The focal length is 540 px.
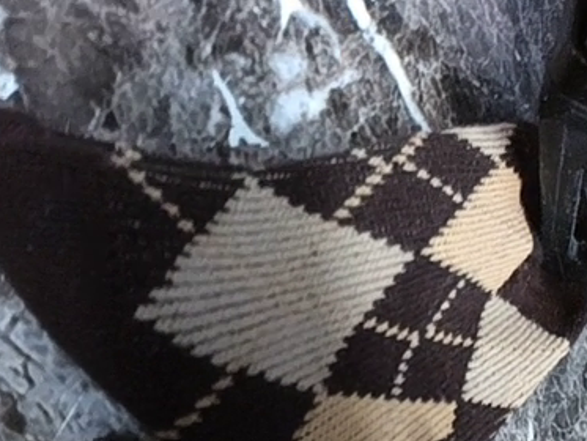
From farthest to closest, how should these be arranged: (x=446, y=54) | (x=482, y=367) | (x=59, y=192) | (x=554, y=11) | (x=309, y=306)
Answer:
1. (x=554, y=11)
2. (x=446, y=54)
3. (x=482, y=367)
4. (x=309, y=306)
5. (x=59, y=192)

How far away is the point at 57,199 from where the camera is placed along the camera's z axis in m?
0.078

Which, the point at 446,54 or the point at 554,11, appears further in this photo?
the point at 554,11

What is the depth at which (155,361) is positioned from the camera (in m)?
0.086

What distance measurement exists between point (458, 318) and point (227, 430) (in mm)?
62

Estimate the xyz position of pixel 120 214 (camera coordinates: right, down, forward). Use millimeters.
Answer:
(-27, -1, 83)

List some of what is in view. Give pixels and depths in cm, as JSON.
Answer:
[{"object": "dark brown sock", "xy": [282, 306], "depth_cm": 9.8}]

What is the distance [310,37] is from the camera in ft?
0.383

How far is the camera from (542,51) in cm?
17.5

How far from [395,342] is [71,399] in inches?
2.60

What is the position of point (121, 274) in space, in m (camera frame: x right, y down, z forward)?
(-0.027, 0.008, 0.083)

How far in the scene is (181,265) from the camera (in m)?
0.089

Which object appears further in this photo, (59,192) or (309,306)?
(309,306)

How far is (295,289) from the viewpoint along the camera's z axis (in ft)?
0.326

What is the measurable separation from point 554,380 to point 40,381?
16.6 cm

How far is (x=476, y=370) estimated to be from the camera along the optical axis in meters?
0.122

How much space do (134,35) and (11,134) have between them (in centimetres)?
3.1

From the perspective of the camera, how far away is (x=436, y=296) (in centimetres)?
11.9
